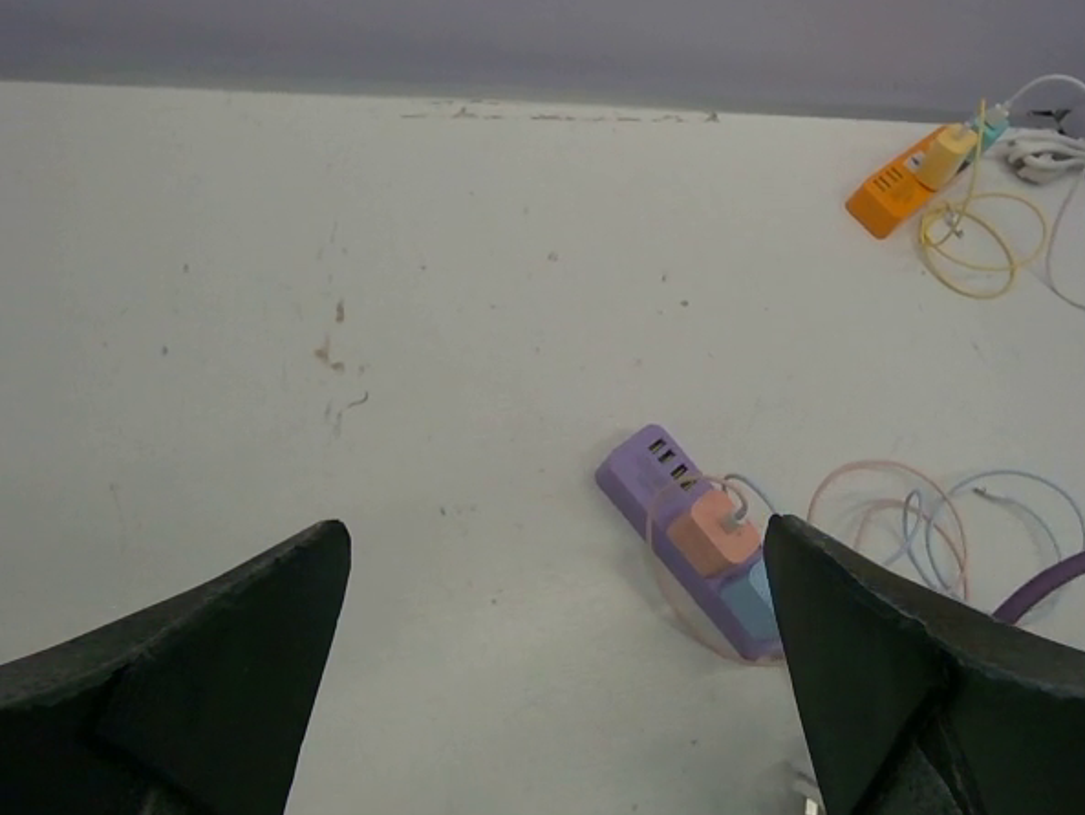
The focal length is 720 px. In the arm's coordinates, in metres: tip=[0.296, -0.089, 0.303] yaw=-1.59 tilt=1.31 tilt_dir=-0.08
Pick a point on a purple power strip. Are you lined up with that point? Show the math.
Purple power strip: pixel (641, 477)
Spot straight below the gripper: (454, 676)
Gap right in the picture ≈ 0.105 m
Gap up in the picture ≈ 0.119 m
Picture right, in the arm's axes = (cos(yaw), sin(yaw)) = (cos(-1.59), sin(-1.59)) = (-0.019, -1.000)
Picture up, in the arm's axes = (-sin(yaw), cos(yaw)) = (1.000, -0.019)
Move = gap right × picture right + gap up × picture up = 0.105 × (-0.019, -1.000) + 0.119 × (1.000, -0.019) = (0.117, -0.107) m
Goal = tip + move = (0.296, -0.089) + (0.117, -0.107) = (0.413, -0.196) m
Distance to move = √(0.117² + (-0.107)²) = 0.159 m
Lined up (within 0.02 m)? 0.159 ≥ 0.02, so no
